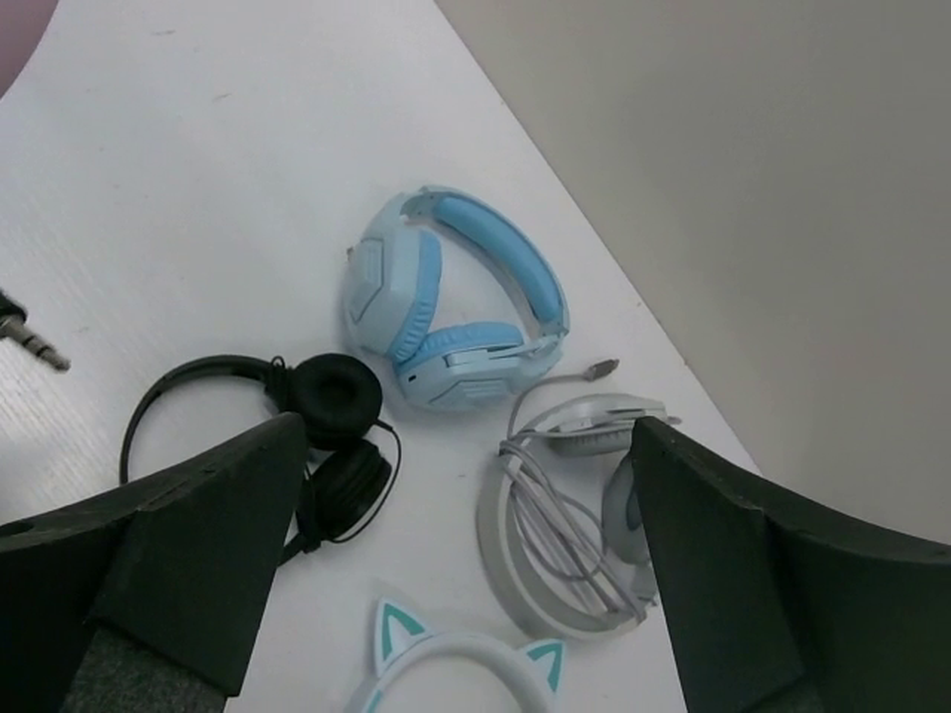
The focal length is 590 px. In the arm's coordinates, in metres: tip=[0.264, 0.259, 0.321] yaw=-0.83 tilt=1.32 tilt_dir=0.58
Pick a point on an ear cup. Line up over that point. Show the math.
Ear cup: at (335, 389)
Spot straight below the gripper: (233, 532)
Gap right in the picture ≈ 0.045 m
Gap up in the picture ≈ 0.097 m
Picture right, in the arm's axes = (cos(yaw), sin(yaw)) = (cos(-0.83), sin(-0.83)) = (0.675, -0.738)
Picture up, in the arm's axes = (-sin(yaw), cos(yaw)) = (0.738, 0.675)
Move = gap right * picture right + gap up * picture up = 0.045 * (0.675, -0.738) + 0.097 * (0.738, 0.675) = (0.102, 0.032) m
New position = tip + move = (0.264, 0.259) + (0.102, 0.032) = (0.366, 0.291) m
Length of the move = sqrt(0.102^2 + 0.032^2) = 0.107 m
Lined up to begin with (within 0.02 m)? 0.107 >= 0.02, so no
